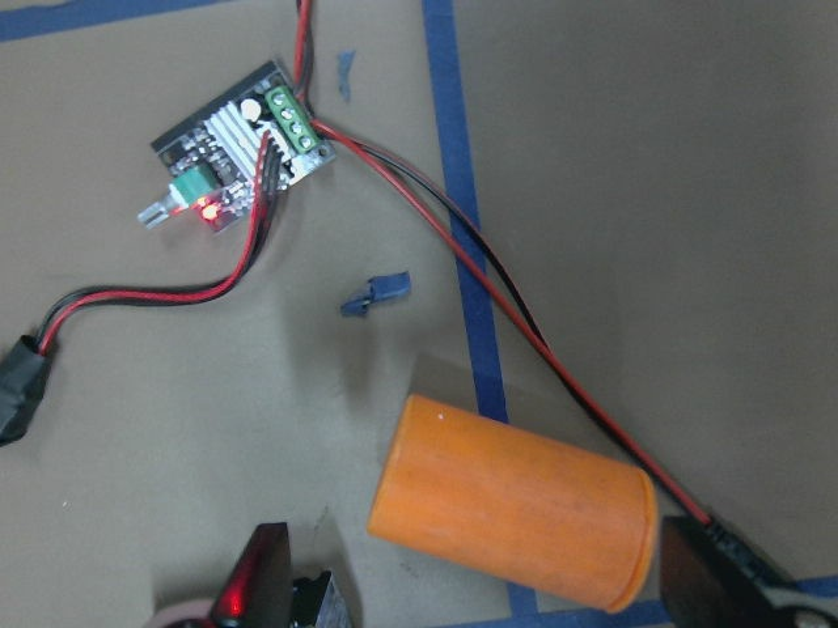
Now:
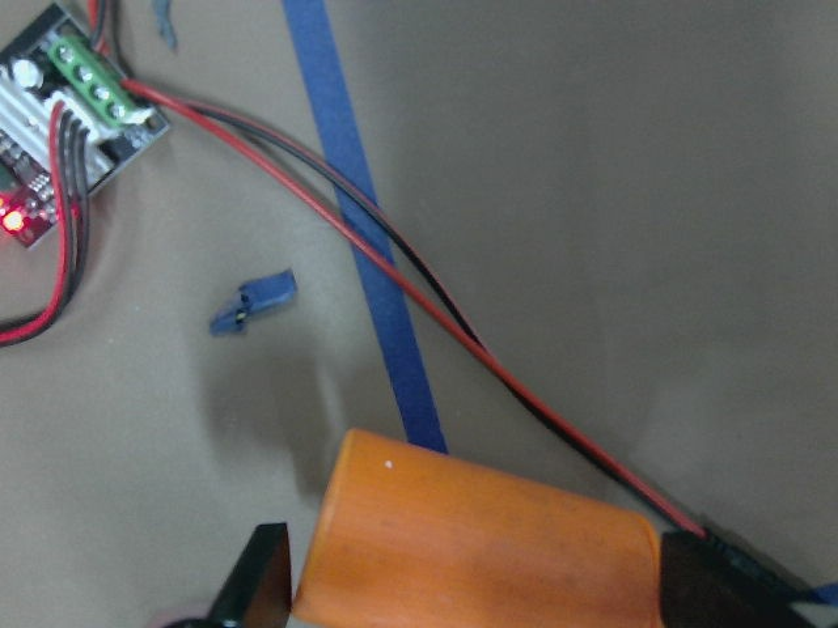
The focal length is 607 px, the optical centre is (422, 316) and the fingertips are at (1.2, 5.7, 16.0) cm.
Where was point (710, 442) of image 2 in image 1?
[720, 447]
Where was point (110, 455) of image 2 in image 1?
[248, 399]
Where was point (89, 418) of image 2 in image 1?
[238, 368]
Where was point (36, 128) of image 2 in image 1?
[243, 147]
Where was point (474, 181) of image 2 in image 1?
[554, 221]
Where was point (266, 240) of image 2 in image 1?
[393, 247]
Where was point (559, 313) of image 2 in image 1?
[608, 327]
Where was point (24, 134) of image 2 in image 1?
[233, 150]
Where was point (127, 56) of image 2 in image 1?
[312, 102]
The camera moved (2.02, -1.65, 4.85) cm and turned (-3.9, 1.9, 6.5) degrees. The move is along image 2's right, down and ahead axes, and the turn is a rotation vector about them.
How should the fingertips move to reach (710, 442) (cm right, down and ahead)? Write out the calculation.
In image 1: (720, 447)
Lens distortion: small
With the camera's turn undone = (720, 447) rotated by (3.9, -1.9, -6.5) degrees = (703, 370)
Disparity in y = 370 - 442 = -72 px
Pixels from centre = 370 - 316 = 54 px
Depth = (focal length * move down - pixels from centre * move ahead) / disparity = (607 * (-1.65) - 54 * 4.85) / (-72) = (-1001.55 - 261.9) / (-72) = -1263.45 / (-72) = 17.5 cm
Right of the camera = (x - centre x) * depth / focal length = (710 - 422) * 17.5 / 607 = 8.3 cm
Down from the camera = (y - centre y) * depth / focal length = (442 - 316) * 17.5 / 607 = 3.6 cm
Offset = (right, down, depth) - fingertips = (8.3, 3.6, 17.5) - (1.2, 5.7, 16.0) = (7.1, -2.1, 1.5) cm
Between the fingers? no
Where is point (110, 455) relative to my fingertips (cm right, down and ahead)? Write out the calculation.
In image 1: (248, 399)
Lens distortion: small
With the camera's turn undone = (248, 399) rotated by (3.9, -1.9, -6.5) degrees = (236, 378)
Disparity in x = 236 - 110 = 126 px
Pixels from centre = 236 - 422 = -186 px
Depth = (focal length * move right - pixels from centre * move ahead) / disparity = (607 * 2.02 - (-186) * 4.85) / 126 = (1226.14 - (-902.1)) / 126 = 2128.24 / 126 = 16.9 cm
Right of the camera = (x - centre x) * depth / focal length = (110 - 422) * 16.9 / 607 = -8.7 cm
Down from the camera = (y - centre y) * depth / focal length = (455 - 316) * 16.9 / 607 = 3.9 cm
Offset = (right, down, depth) - fingertips = (-8.7, 3.9, 16.9) - (1.2, 5.7, 16.0) = (-9.9, -1.8, 0.9) cm
Between the fingers? no
